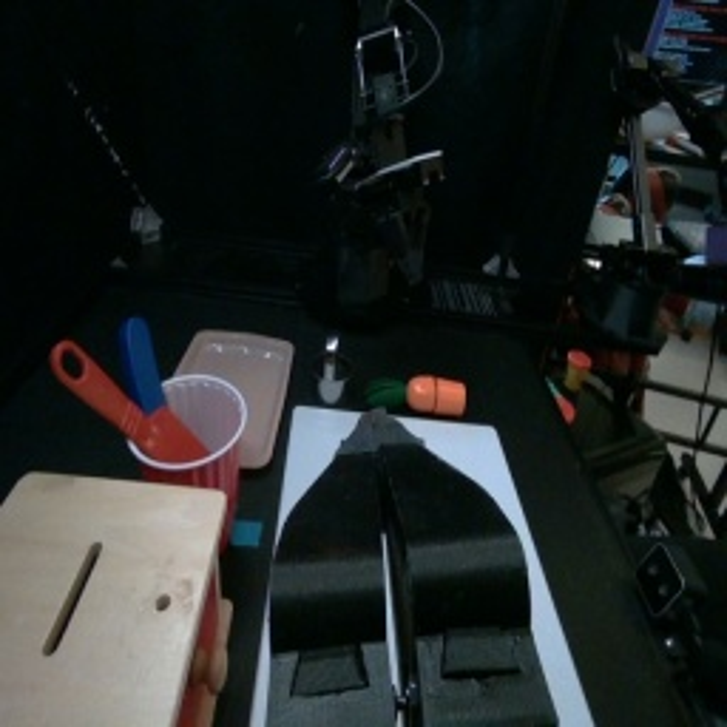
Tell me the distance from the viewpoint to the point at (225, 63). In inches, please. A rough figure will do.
32 inches.
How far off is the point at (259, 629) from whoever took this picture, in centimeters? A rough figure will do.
39 centimeters.
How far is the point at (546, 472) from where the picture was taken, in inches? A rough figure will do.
22 inches.
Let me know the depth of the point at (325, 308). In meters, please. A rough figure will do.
0.76 meters.
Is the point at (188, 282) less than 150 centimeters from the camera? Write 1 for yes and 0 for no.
1
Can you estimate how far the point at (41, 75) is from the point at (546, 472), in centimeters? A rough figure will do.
79 centimeters.
